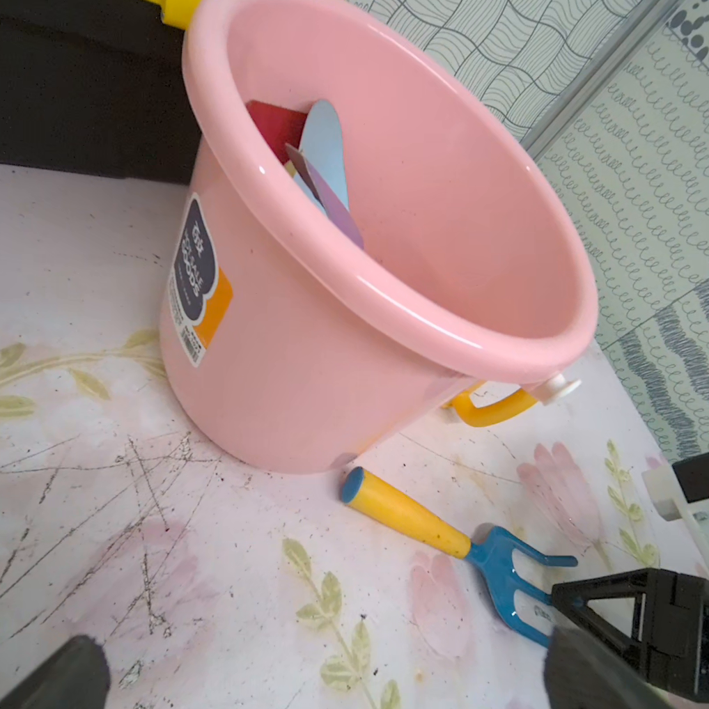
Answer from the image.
### Compute the distance between the fingertips and the pink bucket at (323, 339). A rough figure will do.
11 centimetres away.

